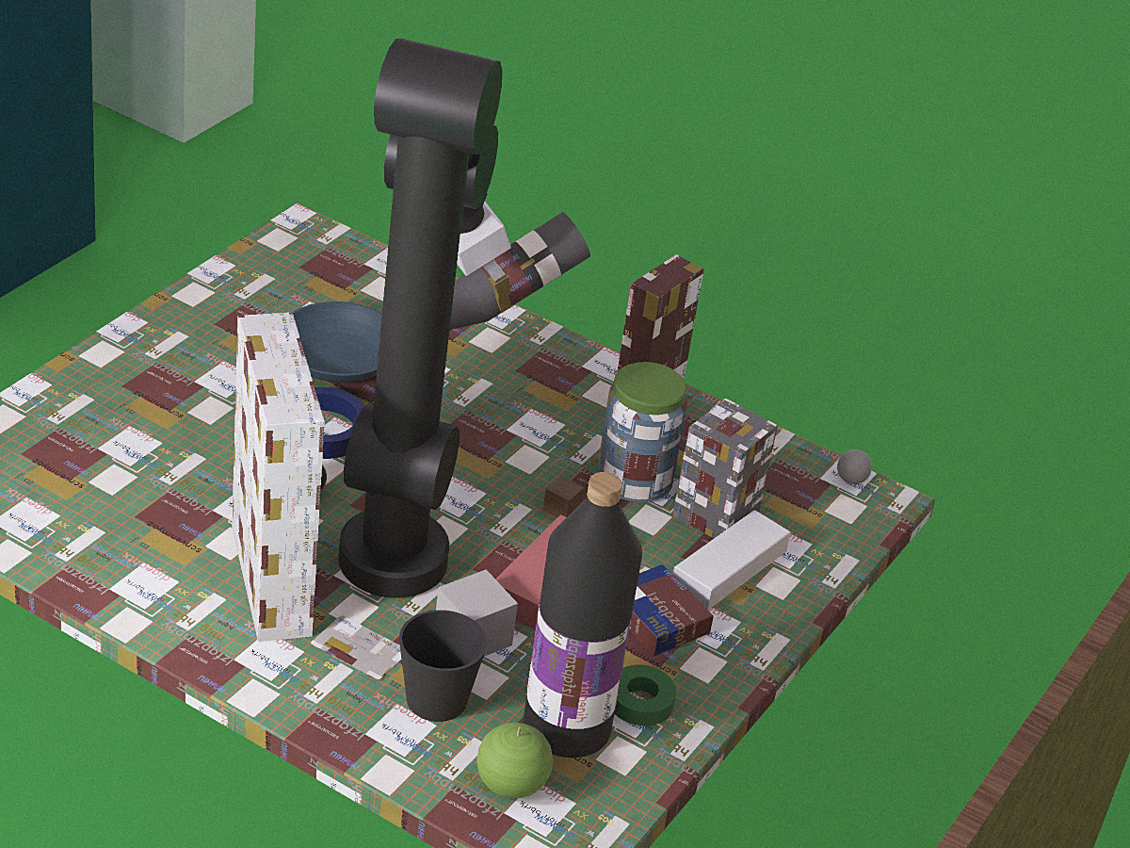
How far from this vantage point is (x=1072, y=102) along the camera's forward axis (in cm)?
517.1

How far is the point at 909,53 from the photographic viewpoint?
5274 millimetres

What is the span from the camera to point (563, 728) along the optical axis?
2.149m

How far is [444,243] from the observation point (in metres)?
2.105

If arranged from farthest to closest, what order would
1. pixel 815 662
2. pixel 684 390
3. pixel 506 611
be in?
pixel 815 662
pixel 684 390
pixel 506 611

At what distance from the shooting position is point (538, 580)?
7.610 feet

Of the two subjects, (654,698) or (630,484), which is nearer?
(654,698)

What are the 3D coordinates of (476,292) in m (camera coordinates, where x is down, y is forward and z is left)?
(-0.146, 2.488, 0.098)

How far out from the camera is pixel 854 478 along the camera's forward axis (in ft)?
8.341

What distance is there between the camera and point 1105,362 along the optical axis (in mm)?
4337

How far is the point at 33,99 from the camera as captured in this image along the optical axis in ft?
12.928

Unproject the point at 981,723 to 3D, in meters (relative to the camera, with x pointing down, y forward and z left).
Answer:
(0.469, 3.500, -0.653)

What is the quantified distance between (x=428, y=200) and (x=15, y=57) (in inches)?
79.09

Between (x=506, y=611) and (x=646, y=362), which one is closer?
(x=506, y=611)

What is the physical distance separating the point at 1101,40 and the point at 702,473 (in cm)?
338.1

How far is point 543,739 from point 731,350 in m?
2.190

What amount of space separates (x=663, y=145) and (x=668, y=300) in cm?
233.9
